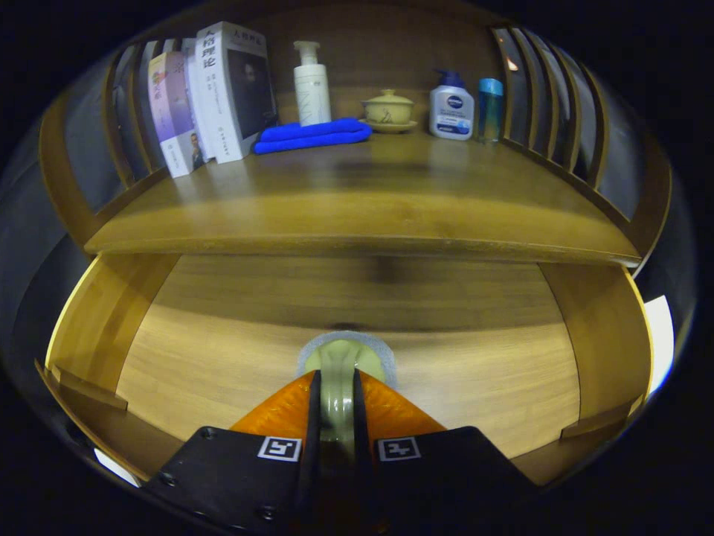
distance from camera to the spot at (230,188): 6.3 in.
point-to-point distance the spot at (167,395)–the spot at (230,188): 8.4 in.
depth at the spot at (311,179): 6.2 in.
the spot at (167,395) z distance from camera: 5.3 in.
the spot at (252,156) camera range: 9.0 in.
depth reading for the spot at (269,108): 10.9 in.
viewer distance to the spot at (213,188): 6.5 in.
